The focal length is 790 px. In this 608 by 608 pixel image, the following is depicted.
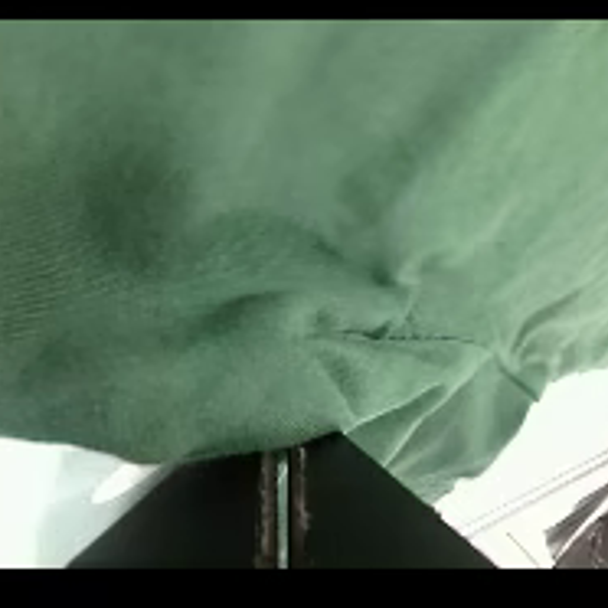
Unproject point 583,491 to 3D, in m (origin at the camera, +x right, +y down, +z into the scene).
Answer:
(0.204, 0.138, 0.577)

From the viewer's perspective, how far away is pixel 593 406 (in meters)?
0.429

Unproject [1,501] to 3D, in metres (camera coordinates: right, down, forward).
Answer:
(-0.064, 0.042, 0.164)

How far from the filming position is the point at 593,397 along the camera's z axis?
1.357ft

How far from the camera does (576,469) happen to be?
0.516 m

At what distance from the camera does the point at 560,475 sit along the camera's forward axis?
49.7 centimetres

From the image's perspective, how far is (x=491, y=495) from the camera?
1.400 feet

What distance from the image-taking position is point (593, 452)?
0.518 metres

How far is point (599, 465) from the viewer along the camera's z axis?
551 mm

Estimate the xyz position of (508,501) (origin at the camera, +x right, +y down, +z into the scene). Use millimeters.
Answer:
(120, 117, 463)

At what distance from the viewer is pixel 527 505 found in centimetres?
49.6

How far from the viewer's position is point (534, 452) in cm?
42.0
